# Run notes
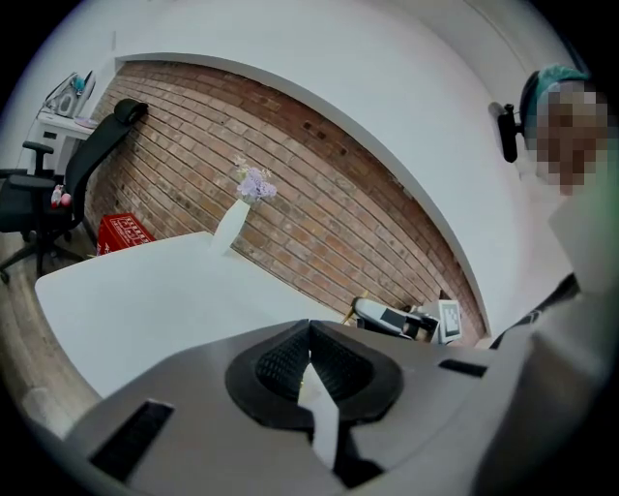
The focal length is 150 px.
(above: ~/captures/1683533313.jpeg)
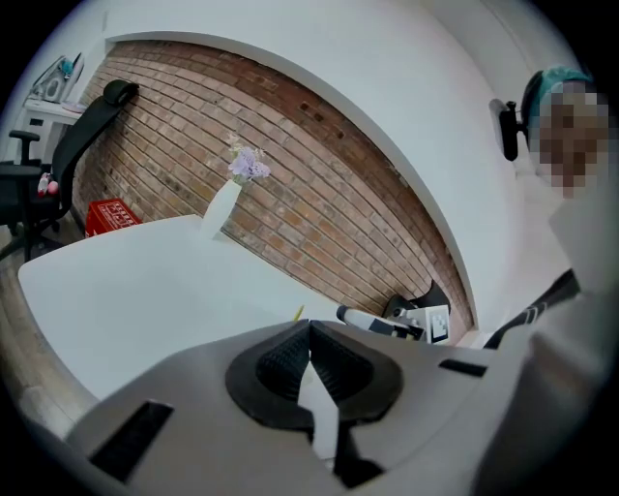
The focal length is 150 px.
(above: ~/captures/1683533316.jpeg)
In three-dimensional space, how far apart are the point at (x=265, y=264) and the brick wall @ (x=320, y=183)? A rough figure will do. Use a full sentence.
In the real scene, the point at (x=265, y=264) and the brick wall @ (x=320, y=183) are separated by 42 centimeters, point to point.
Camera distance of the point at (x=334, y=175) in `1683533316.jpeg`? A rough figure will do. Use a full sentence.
The point at (x=334, y=175) in `1683533316.jpeg` lies at roughly 57 centimeters from the camera.
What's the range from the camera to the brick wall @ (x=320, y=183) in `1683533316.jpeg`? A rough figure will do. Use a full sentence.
The camera is separated from the brick wall @ (x=320, y=183) in `1683533316.jpeg` by 58 centimeters.
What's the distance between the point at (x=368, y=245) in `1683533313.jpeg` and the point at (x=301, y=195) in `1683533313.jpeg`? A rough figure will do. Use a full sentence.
The distance of the point at (x=368, y=245) in `1683533313.jpeg` from the point at (x=301, y=195) in `1683533313.jpeg` is about 39 centimeters.
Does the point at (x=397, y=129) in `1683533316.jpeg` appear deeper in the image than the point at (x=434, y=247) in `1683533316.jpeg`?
no
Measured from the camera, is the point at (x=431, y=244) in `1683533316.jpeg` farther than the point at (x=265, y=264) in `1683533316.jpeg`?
yes
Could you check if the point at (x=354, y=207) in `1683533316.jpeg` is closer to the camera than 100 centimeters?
yes
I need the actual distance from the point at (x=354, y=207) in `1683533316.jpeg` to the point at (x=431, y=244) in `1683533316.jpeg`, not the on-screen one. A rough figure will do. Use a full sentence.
Taking depth into account, the point at (x=354, y=207) in `1683533316.jpeg` and the point at (x=431, y=244) in `1683533316.jpeg` are 60 centimeters apart.
